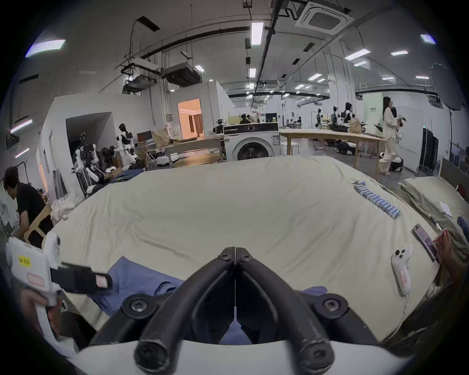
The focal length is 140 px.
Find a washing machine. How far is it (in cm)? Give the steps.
Position in the image: (256, 140)
Endpoints: (224, 143), (279, 138)
Size in the image = √((279 − 224)² + (143 − 138)²) = 55 px
Physical size ≈ 57.9 cm
Distance from the camera = focal length × physical size ÷ size in the image = 140 × 57.9 ÷ 55 = 147.4 cm
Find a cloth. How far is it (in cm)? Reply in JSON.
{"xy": [297, 213], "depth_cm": 39.8}
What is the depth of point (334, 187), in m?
0.50
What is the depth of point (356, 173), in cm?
60.7
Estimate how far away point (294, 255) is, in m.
0.26
